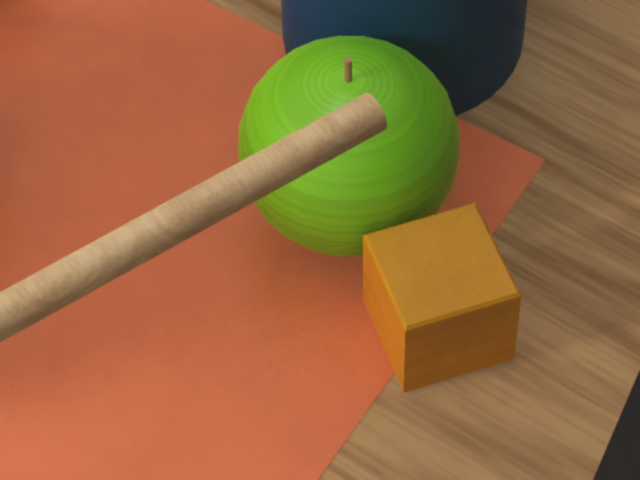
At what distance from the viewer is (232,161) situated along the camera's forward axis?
2.399 ft

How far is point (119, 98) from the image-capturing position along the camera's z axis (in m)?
0.749

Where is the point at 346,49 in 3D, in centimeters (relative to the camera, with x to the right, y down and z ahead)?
(0.9, -6.3, 67.3)

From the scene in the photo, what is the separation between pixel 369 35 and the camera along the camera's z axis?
0.703 meters

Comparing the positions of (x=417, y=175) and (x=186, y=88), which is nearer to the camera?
(x=417, y=175)

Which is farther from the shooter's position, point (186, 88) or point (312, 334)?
point (186, 88)

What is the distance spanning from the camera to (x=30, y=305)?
17.99 inches

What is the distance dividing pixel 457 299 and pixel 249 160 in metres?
0.185

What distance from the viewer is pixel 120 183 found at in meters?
0.726

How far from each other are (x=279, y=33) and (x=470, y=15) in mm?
94

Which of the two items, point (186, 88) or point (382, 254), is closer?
point (382, 254)

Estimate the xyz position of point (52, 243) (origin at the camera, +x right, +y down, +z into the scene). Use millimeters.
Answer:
(-93, 1, 712)

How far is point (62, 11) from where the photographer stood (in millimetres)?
775

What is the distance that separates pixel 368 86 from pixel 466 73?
0.074 meters

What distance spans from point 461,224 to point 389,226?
0.93 inches

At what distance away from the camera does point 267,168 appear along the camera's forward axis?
47.5cm

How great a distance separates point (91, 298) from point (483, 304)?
13.9 cm

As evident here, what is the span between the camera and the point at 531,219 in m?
0.715

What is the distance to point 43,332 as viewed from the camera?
0.690 metres

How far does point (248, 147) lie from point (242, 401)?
84mm

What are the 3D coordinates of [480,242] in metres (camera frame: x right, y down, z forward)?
(0.052, 0.001, 0.660)
